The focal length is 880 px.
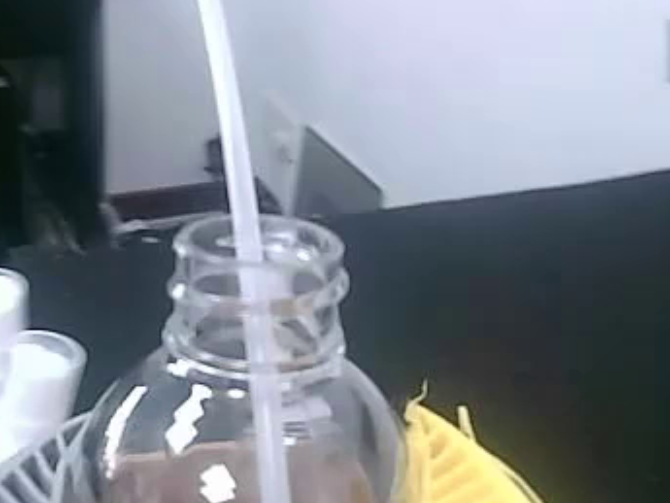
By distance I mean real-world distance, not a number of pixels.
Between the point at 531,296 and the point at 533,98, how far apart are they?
549 millimetres

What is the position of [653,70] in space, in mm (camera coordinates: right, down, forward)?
(309, -176, 914)

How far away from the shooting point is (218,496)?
102mm

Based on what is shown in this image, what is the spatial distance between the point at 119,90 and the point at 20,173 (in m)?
0.275

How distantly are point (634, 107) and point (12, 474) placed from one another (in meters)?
0.922

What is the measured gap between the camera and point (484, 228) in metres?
0.638

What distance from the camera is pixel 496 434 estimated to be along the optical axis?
45.0cm

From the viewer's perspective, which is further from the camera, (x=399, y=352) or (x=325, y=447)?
(x=399, y=352)

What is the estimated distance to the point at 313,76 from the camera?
1.520 meters

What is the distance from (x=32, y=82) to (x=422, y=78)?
0.944 meters

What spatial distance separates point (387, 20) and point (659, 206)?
2.246 feet

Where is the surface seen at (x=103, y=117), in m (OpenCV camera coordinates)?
(-0.503, -0.294, 1.887)

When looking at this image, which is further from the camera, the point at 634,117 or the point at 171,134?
the point at 171,134

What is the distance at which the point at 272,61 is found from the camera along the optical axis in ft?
5.418

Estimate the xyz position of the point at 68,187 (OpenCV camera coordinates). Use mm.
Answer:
(-602, -146, 1951)

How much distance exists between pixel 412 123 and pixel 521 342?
0.799 metres

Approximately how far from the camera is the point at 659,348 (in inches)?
20.95

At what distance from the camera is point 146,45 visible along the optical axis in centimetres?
181.2

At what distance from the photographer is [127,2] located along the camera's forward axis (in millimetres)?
1769

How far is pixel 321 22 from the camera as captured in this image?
145.7cm

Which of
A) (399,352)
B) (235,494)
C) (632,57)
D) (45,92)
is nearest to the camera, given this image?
(235,494)

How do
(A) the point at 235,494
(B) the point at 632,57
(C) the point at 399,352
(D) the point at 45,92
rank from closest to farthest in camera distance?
(A) the point at 235,494 < (C) the point at 399,352 < (B) the point at 632,57 < (D) the point at 45,92

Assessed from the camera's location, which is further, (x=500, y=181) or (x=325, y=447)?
(x=500, y=181)
